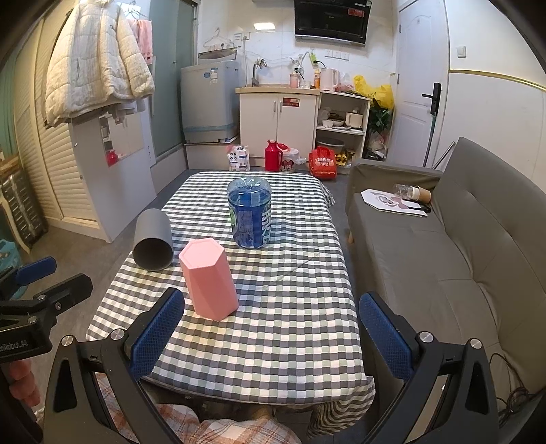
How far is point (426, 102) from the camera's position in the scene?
1.054m

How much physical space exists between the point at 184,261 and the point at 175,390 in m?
0.168

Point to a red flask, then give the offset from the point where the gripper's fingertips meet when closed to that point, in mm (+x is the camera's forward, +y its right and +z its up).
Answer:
[272,155], offset (1484, -10, 622)

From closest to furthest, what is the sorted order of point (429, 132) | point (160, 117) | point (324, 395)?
point (324, 395), point (429, 132), point (160, 117)

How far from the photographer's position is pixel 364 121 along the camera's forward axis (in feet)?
5.634

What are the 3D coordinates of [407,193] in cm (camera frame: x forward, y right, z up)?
(96.0, 72.2, 19.3)

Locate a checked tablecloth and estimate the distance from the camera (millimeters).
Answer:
(289, 324), 256 millimeters

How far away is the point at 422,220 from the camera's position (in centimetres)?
83.3

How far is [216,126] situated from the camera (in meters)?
1.752

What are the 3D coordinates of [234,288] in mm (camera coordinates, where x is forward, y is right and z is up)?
(255, -49, -74)

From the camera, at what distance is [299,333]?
0.808 ft

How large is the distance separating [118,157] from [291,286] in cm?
139.5

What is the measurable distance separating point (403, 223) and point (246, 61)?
7.014ft

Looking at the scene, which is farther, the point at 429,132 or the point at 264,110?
the point at 264,110

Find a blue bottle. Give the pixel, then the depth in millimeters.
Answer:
[249, 216], 328 millimeters

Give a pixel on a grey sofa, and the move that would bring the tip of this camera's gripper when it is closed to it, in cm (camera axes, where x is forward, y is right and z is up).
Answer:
(444, 259), offset (49.8, 67.7, -8.3)

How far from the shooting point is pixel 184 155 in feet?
6.424

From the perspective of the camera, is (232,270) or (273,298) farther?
(232,270)

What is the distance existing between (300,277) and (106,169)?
1.333 meters

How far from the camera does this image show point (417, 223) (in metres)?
0.808

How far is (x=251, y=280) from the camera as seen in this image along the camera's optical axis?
31.7 centimetres
